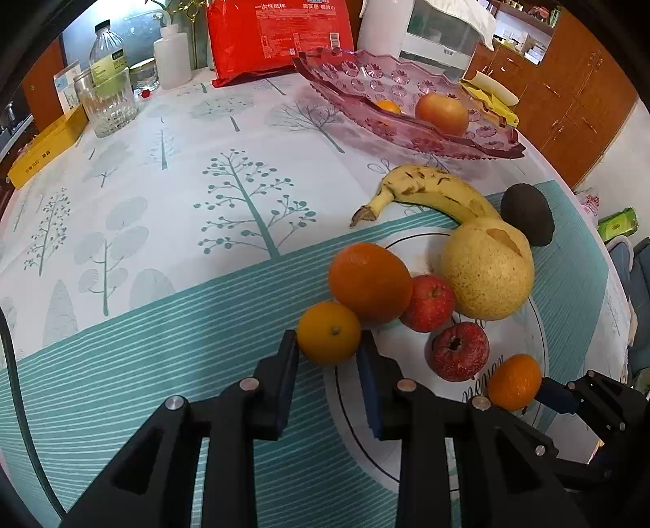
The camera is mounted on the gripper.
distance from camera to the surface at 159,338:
12.1 centimetres
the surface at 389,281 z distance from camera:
11.2 centimetres
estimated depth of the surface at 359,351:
10.4 centimetres
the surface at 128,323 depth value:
12.1 centimetres
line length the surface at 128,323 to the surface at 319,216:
15.2 centimetres
